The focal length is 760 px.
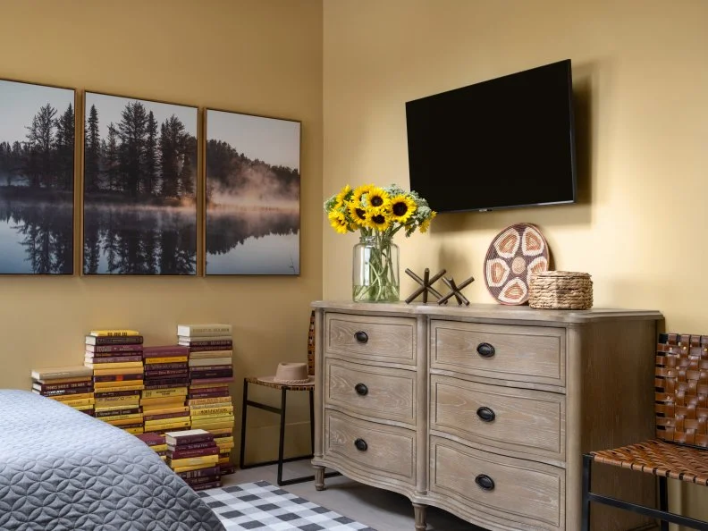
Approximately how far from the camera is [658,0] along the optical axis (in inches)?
111

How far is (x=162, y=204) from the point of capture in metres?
3.97

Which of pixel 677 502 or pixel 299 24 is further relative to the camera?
pixel 299 24

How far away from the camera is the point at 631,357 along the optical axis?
8.72ft

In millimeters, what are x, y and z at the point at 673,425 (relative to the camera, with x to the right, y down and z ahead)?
(1080, 542, 2578)

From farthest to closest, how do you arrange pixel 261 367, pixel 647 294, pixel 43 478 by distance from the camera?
pixel 261 367
pixel 647 294
pixel 43 478

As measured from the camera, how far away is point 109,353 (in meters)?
3.65

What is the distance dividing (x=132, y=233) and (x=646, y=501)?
2646 mm

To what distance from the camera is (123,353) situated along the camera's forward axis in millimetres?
3688

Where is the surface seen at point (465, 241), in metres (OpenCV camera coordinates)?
(0.53, -0.11, 3.61)

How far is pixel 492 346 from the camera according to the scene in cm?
276

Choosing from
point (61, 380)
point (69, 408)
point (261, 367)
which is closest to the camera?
point (69, 408)

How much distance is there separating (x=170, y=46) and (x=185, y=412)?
6.29ft

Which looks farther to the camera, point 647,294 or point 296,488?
point 296,488

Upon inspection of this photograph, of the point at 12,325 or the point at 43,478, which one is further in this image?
the point at 12,325

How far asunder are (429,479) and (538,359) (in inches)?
30.3

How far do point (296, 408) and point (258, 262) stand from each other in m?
0.89

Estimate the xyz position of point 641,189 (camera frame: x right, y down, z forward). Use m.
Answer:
(1.08, -0.28, 2.86)

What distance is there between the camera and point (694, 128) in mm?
2695

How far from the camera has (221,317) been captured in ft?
13.7

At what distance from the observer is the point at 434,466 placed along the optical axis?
3016 mm

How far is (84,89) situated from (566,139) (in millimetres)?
2318

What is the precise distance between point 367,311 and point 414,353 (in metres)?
0.32
